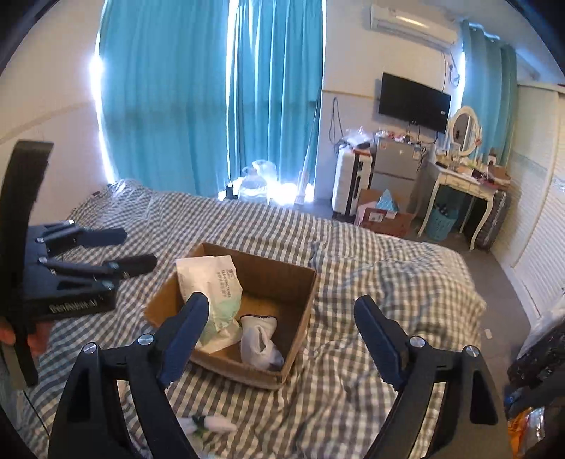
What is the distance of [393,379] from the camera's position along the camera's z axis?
0.068m

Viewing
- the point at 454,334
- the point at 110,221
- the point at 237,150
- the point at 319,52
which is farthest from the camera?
the point at 237,150

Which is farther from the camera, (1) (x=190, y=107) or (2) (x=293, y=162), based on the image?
(2) (x=293, y=162)

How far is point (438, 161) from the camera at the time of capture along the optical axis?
4.993 feet

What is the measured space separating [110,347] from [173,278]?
0.224 meters

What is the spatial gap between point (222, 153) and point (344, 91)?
53.89 inches

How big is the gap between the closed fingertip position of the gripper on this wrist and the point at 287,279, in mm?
250

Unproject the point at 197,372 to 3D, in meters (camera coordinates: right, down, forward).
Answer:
(-0.141, 0.225, 0.291)

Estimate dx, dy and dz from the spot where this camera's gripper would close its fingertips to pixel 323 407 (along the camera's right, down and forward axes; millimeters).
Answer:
(59, 212, 112)

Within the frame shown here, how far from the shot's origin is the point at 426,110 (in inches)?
57.15

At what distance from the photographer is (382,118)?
168.4 cm

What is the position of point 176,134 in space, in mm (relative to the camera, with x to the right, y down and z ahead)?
(-789, -767, 1364)

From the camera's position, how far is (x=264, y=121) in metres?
2.082

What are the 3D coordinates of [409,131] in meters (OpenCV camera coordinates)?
(1.224, -1.015, 1.660)

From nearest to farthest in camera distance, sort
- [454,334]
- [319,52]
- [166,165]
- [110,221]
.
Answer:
[454,334], [110,221], [166,165], [319,52]

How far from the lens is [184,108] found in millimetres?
1346

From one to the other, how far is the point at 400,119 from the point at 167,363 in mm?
2228

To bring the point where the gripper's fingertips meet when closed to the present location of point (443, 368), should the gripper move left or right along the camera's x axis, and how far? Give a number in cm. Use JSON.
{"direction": "right", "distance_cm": 6.4}

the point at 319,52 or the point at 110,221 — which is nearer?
the point at 110,221

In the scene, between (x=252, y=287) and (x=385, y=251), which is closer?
(x=252, y=287)

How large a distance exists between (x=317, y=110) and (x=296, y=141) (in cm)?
40.4

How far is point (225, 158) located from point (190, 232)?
5.939 feet

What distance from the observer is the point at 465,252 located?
1568 millimetres

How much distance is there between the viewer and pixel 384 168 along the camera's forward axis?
1.632 m

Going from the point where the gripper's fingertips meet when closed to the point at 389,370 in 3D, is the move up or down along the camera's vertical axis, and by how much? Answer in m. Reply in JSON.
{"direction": "down", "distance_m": 0.021}

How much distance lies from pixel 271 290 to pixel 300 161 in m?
2.068

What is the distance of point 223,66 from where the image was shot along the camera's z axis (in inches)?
62.42
